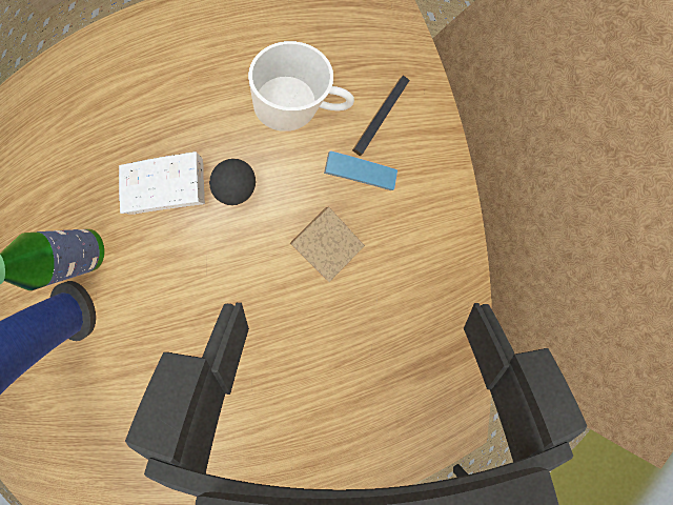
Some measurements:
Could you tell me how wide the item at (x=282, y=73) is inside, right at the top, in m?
About 0.09 m.
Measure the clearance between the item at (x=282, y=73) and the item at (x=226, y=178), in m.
About 0.06 m.
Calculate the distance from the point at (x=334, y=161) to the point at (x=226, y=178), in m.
About 0.14 m.
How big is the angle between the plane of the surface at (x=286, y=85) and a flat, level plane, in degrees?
About 0°.
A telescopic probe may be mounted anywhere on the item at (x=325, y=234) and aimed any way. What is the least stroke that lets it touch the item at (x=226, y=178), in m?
About 0.08 m.
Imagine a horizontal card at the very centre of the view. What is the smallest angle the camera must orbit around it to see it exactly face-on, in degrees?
About 16°.
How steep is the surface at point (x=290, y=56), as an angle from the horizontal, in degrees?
About 88°.
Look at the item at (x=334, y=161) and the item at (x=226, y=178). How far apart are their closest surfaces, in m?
About 0.09 m.
